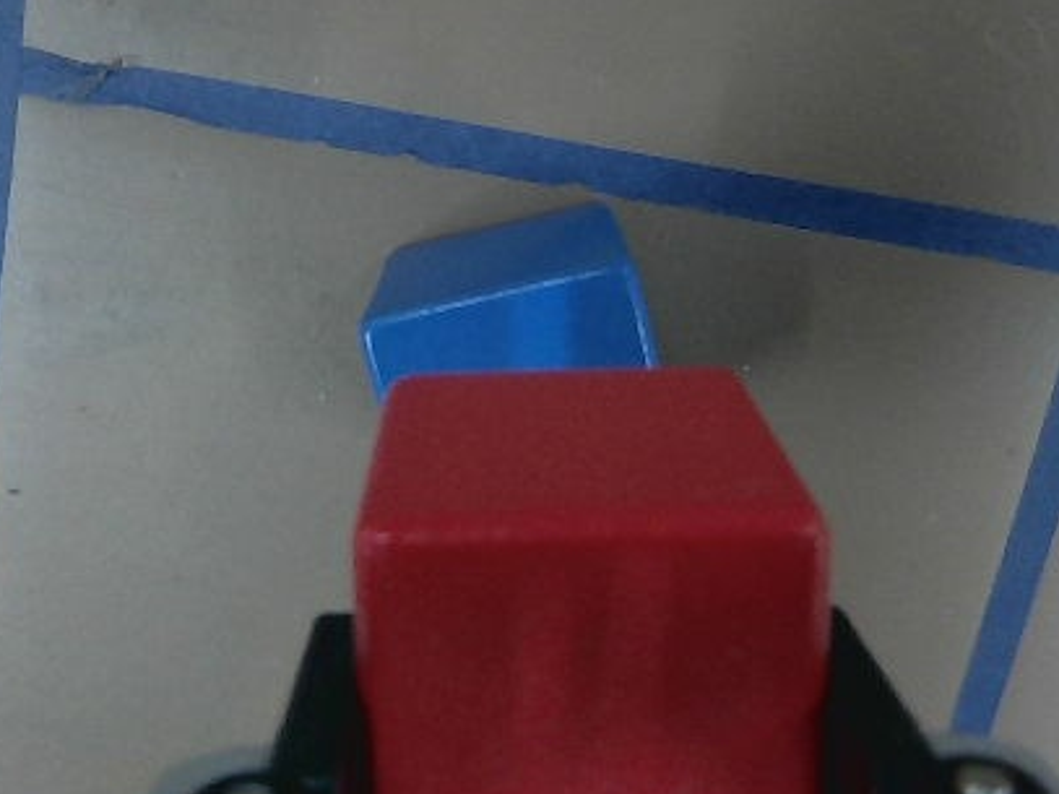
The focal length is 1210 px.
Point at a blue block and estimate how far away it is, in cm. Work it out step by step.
Location: (506, 303)
Edge pixels: (362, 316), (641, 281)
Apparent size = sqrt((641 - 362)^2 + (316 - 281)^2) = 281 px
Real size ≈ 4.9 cm
Distance = focal length * real size / apparent size = 1210 * 4.9 / 281 = 21.1 cm
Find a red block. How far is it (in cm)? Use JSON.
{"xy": [586, 592], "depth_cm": 12.6}
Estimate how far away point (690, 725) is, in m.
0.128
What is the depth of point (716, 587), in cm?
12.6
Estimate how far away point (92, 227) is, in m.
0.257
